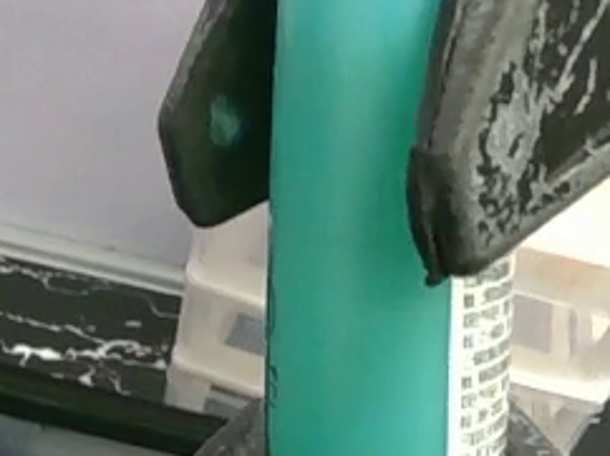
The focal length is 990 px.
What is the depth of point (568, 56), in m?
0.104
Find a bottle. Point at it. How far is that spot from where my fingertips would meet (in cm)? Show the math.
Where the fingertips would meet: at (379, 421), depth ≈ 14.9 cm
Bottle: at (374, 353), depth ≈ 9.8 cm
Ahead = object depth − fingertip depth = 9.8 − 14.9 = -5.1 cm
Right of the fingertips ≈ 0.0 cm
Down from the fingertips ≈ -1.3 cm
Total distance = √(ahead² + right² + down²) = √((-5.1)² + 0.0² + (-1.3)²) = 5.3 cm
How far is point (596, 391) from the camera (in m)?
0.530
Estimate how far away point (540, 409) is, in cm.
54.0
